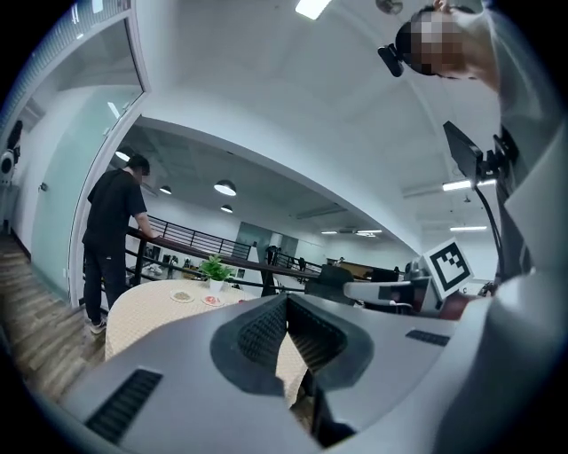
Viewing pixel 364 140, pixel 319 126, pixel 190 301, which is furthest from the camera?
pixel 364 140

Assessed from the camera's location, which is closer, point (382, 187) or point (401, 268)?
point (382, 187)

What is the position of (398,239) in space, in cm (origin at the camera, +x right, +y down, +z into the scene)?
(295.3, 32.1, 284.1)

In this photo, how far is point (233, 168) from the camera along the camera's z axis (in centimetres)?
407.7

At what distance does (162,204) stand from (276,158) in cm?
663.1

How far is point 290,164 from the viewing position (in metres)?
1.535

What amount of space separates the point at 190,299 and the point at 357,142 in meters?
3.300

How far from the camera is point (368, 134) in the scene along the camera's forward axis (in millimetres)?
2057

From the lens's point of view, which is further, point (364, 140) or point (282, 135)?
point (364, 140)

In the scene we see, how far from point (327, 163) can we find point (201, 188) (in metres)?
6.092

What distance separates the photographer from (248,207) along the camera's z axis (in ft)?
20.540

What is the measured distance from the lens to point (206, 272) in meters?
0.808

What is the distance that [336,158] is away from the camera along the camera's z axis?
1913mm

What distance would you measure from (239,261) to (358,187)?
2.165 m

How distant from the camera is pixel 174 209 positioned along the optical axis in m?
5.245

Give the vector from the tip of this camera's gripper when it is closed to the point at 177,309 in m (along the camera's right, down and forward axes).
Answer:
(-0.544, 0.365, 0.397)

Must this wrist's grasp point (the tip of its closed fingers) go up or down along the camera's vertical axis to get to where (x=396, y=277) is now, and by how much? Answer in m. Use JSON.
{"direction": "down", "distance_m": 0.519}

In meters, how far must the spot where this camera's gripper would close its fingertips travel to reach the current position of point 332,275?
1.098

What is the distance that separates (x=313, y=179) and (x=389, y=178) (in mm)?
2496

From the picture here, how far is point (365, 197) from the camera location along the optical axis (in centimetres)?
214.9

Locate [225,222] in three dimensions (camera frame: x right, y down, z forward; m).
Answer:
(-2.865, -0.267, 6.287)

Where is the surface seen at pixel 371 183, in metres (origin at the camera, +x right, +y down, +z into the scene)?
(1.730, -0.881, 2.300)

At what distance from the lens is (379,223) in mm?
2328

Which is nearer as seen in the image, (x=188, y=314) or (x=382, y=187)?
(x=188, y=314)

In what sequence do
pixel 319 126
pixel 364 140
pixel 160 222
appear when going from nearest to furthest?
pixel 319 126 → pixel 364 140 → pixel 160 222

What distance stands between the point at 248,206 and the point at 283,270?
5.274m

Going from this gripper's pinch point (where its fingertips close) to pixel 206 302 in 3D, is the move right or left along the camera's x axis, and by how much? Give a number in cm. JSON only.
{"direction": "left", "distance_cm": 47.8}
